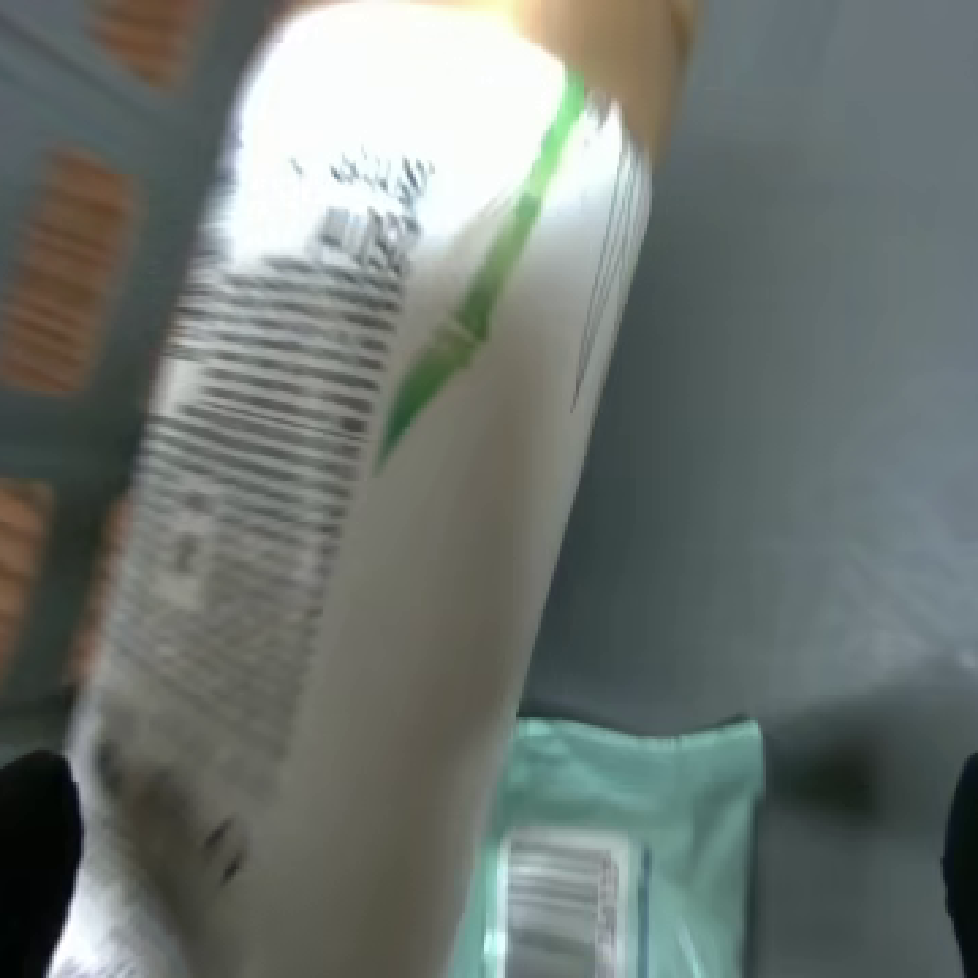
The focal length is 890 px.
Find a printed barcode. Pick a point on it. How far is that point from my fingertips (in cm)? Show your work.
Where the fingertips would meet: at (493, 804), depth ≈ 9.5 cm
Printed barcode: at (566, 867), depth ≈ 11.5 cm
Ahead = object depth − fingertip depth = 11.5 − 9.5 = 2.0 cm
Right of the fingertips ≈ 0.9 cm
Down from the fingertips ≈ 1.5 cm
Total distance = √(ahead² + right² + down²) = √(2.0² + 0.9² + 1.5²) = 2.7 cm
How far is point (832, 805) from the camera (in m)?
0.120
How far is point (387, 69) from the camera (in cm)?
8.4
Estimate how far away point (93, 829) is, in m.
0.098
